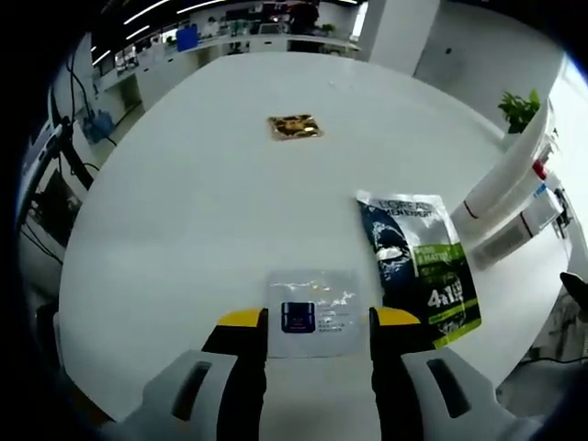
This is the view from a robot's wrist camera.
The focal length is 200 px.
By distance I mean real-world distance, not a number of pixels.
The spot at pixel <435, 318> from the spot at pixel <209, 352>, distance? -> 163 mm
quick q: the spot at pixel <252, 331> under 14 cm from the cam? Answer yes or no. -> yes
